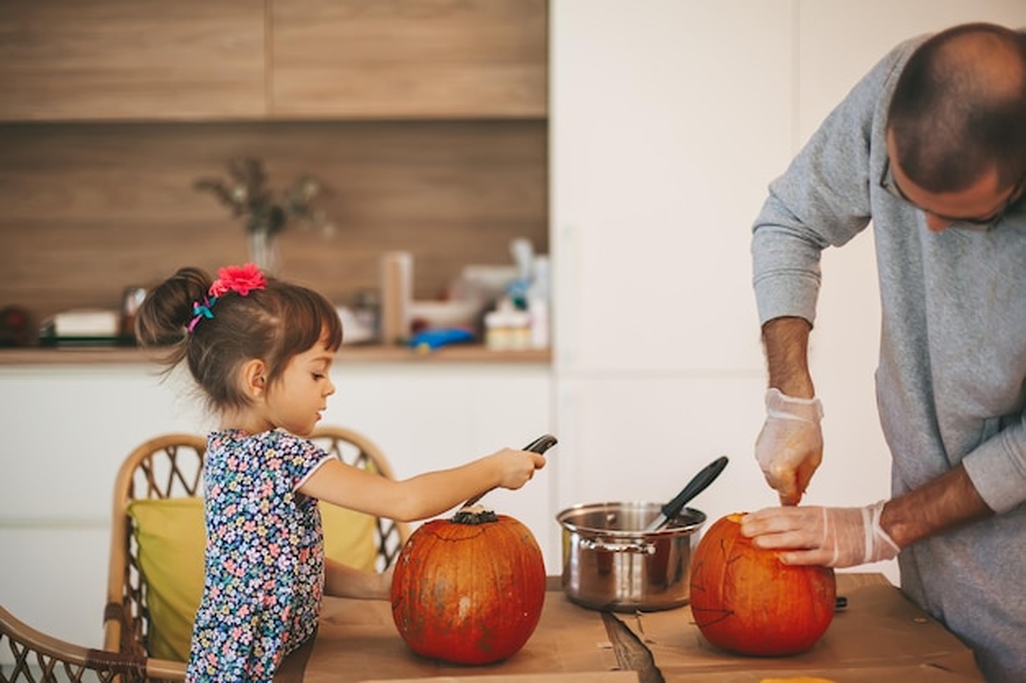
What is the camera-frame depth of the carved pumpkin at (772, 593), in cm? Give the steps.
Edge pixels: (689, 584), (836, 584)
True size across the line of sight ≈ 16.3 cm
Size in pixels = 836 - 689 = 147 px
Focal length ≈ 1150 px
Distance = focal length × true size / size in pixels = 1150 × 16.3 / 147 = 127.5 cm
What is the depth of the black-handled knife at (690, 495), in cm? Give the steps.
Edge pixels: (649, 531), (727, 456)
True size across the line of sight ≈ 13.5 cm
Size in pixels = √((727 - 649)² + (531 - 456)²) = 108 px
Distance = focal length × true size / size in pixels = 1150 × 13.5 / 108 = 143.8 cm
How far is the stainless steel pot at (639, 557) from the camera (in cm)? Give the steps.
Edge pixels: (555, 518), (706, 518)
True size across the line of sight ≈ 18.4 cm
Size in pixels = 706 - 555 = 151 px
Distance = focal length × true size / size in pixels = 1150 × 18.4 / 151 = 140.1 cm
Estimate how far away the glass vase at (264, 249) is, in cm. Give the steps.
Edge pixels: (262, 229), (266, 272)
True size across the line of sight ≈ 12.7 cm
Size in pixels = √((266 - 262)² + (272 - 229)²) = 43 px
Distance = focal length × true size / size in pixels = 1150 × 12.7 / 43 = 339.7 cm
